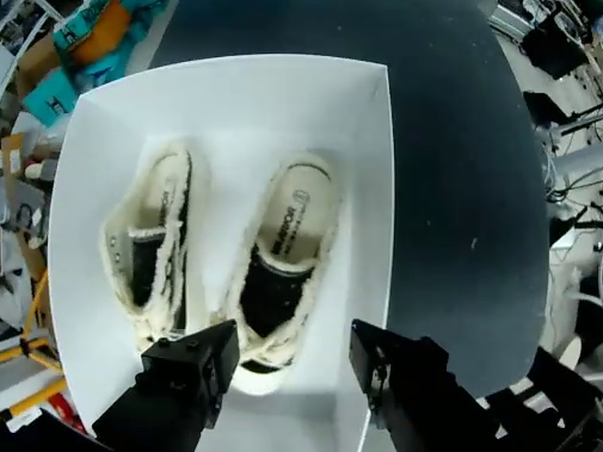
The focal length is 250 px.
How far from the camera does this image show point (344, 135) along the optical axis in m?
0.282

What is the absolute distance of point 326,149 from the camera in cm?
28.7

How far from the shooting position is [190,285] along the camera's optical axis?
0.259 meters

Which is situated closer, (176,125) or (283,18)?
(176,125)

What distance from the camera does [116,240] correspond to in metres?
0.194

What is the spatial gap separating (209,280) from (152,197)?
0.116 meters

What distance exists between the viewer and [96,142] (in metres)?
0.205

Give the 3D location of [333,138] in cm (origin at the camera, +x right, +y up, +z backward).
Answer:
(3.9, 10.4, -28.8)

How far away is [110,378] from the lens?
21.4cm

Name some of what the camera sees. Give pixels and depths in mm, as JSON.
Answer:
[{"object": "white shoebox", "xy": [227, 97], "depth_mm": 209}, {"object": "shoes", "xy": [281, 258], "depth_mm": 235}]

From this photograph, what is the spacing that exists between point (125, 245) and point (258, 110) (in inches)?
7.45

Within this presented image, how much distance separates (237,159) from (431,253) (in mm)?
265

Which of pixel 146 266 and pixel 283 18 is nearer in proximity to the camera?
pixel 146 266

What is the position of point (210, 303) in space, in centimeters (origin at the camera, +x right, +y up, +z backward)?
(-10.6, -9.0, -27.2)

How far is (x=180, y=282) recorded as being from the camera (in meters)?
0.221

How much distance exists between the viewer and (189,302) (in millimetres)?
252

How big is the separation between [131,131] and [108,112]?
0.057m

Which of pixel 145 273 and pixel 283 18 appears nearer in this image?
pixel 145 273
